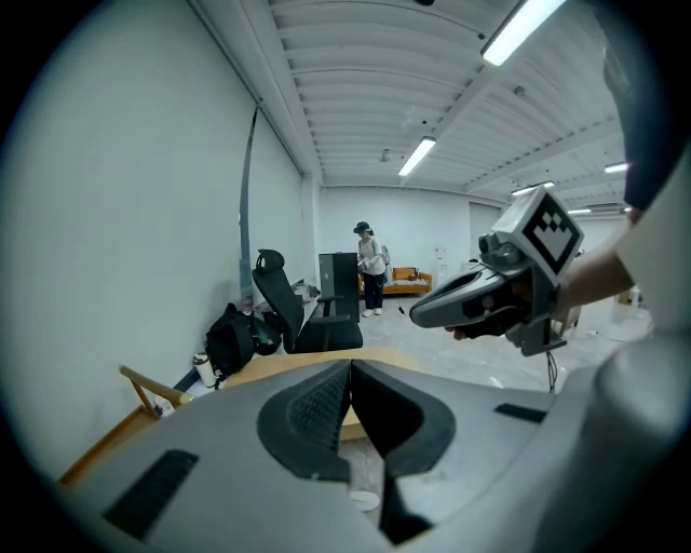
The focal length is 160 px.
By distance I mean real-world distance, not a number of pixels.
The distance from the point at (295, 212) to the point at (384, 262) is 1.7m.
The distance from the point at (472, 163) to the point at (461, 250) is 2.2m.
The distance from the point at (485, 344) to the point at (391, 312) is 1.6m.
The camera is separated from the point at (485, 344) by 1.5m.
